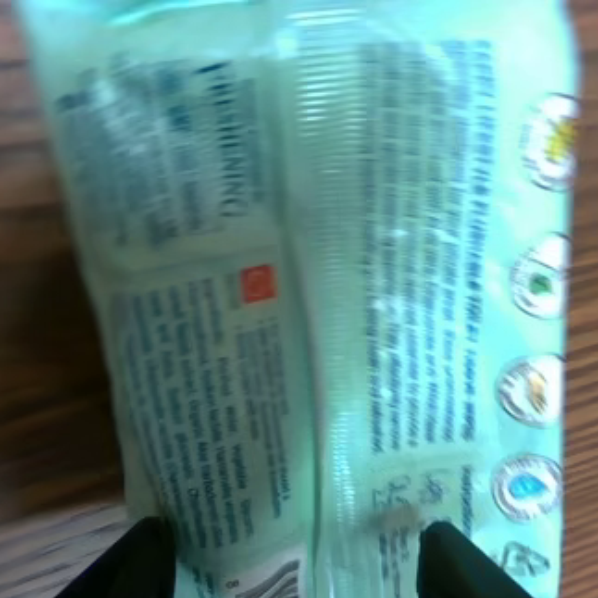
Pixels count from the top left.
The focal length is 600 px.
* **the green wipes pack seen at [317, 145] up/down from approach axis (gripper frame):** up by 6 cm
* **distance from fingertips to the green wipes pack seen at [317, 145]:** 6 cm
